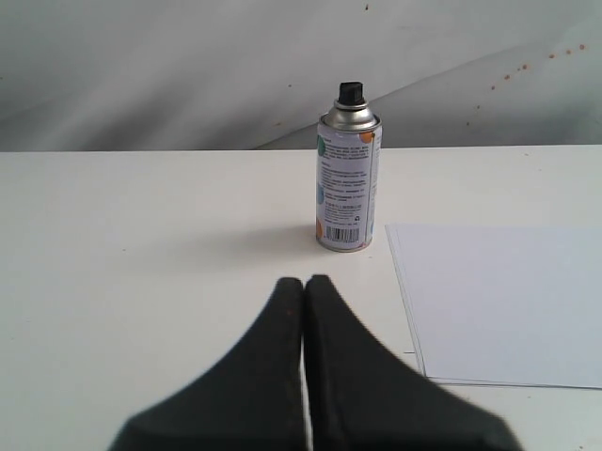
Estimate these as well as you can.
In a left-to-right mirrored copy of this picture, which half holds the part of the paper at [508, 301]: left or right?
=> left
After mirroring the image left-to-right, is the paper at [508, 301] on the left or right side?
=> left
